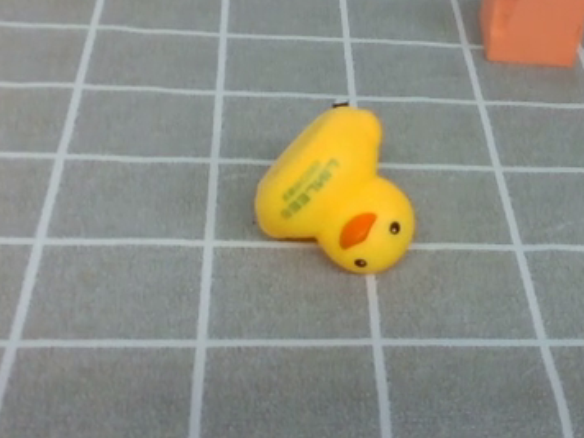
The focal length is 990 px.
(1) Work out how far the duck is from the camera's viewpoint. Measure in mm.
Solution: It's roughly 292 millimeters from the lens.
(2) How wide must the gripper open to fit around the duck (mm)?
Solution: Just about 45 millimeters.
